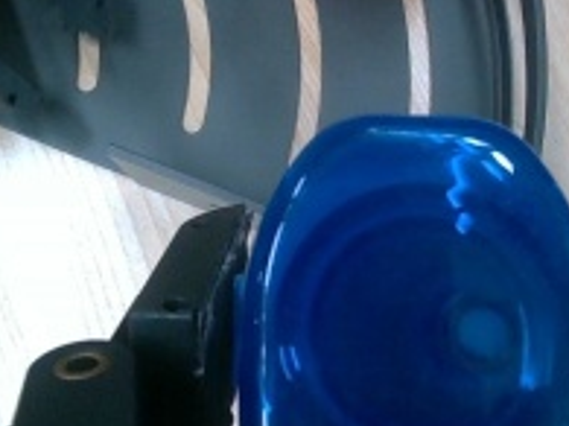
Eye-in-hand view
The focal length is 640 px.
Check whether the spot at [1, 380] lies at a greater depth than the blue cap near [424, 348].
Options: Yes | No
Yes
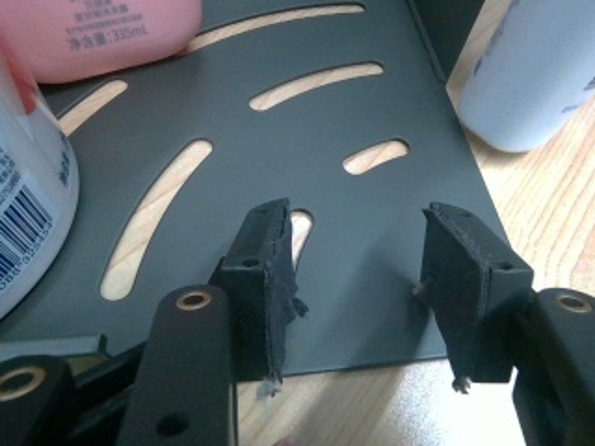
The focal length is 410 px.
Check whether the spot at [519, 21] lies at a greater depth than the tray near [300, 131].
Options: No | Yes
No
